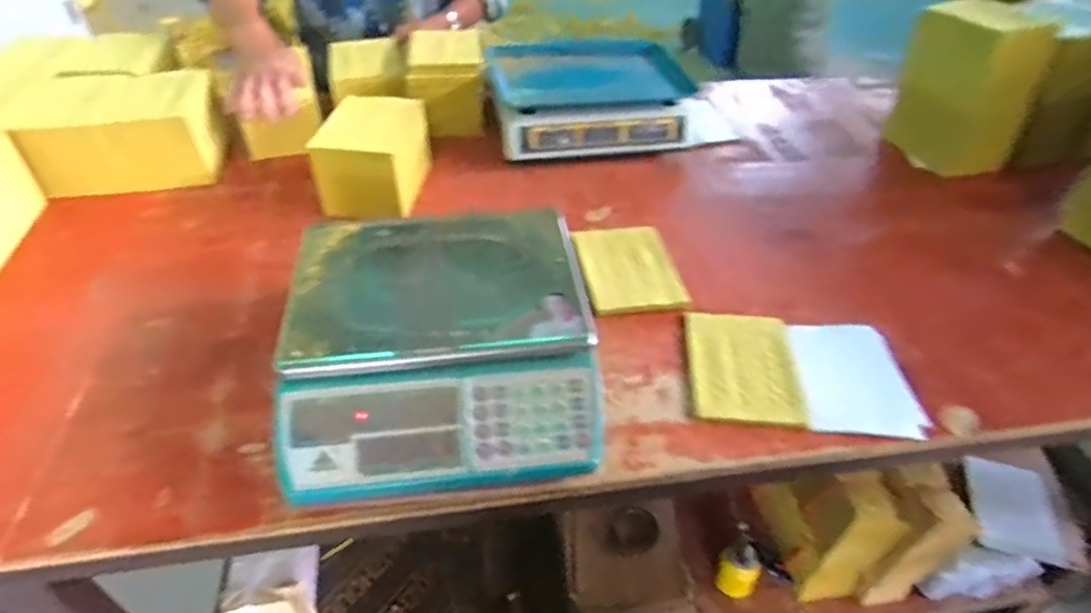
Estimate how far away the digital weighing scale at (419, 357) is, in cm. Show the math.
Opposite edges: (273, 357), (597, 357)
Actual size ≈ 33.8 cm
Size in the image = 597 − 273 = 324 px
Focal length ≈ 630 px
Distance = focal length × actual size / size in the image = 630 × 33.8 / 324 = 65.7 cm
